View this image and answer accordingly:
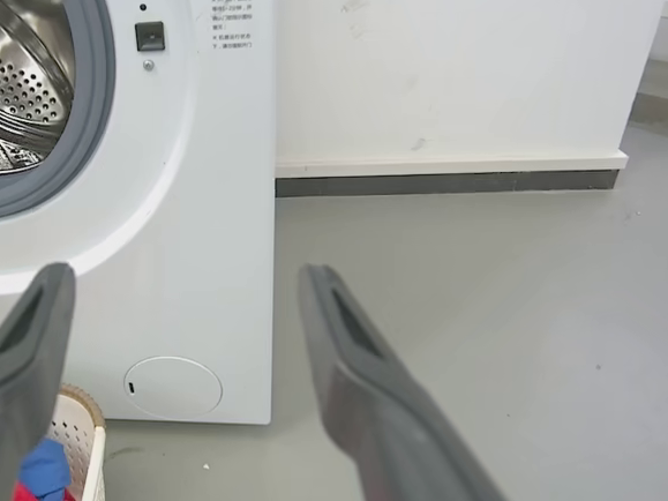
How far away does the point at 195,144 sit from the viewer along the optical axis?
466 millimetres

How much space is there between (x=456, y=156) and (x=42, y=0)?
0.80 meters

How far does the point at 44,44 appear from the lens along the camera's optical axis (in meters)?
0.76

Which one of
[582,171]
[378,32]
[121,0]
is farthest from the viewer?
[582,171]

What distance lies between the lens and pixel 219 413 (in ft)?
2.20

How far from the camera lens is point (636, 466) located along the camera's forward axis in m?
0.75

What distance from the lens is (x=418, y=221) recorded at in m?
1.16

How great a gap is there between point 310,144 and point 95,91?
70.5 centimetres

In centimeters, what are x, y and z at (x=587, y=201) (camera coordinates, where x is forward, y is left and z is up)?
(124.1, -46.6, 9.4)

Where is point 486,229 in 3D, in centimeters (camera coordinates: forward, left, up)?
(114.5, -26.5, 3.9)

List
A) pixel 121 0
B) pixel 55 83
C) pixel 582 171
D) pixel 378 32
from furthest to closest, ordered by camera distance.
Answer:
pixel 582 171 > pixel 378 32 > pixel 55 83 > pixel 121 0

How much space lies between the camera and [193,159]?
473 mm

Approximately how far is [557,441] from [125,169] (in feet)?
1.98

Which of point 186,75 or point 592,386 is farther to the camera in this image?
point 592,386

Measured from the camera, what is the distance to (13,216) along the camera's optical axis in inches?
19.75

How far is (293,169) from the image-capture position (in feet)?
3.78

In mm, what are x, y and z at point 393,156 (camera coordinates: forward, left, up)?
(1169, -108, 182)

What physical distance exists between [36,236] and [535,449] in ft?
2.04

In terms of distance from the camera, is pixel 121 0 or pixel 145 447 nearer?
pixel 121 0

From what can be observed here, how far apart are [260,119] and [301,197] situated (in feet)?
2.45

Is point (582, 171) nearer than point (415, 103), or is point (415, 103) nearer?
point (415, 103)

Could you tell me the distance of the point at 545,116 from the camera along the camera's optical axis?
1.17 metres

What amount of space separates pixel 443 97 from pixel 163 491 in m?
0.83
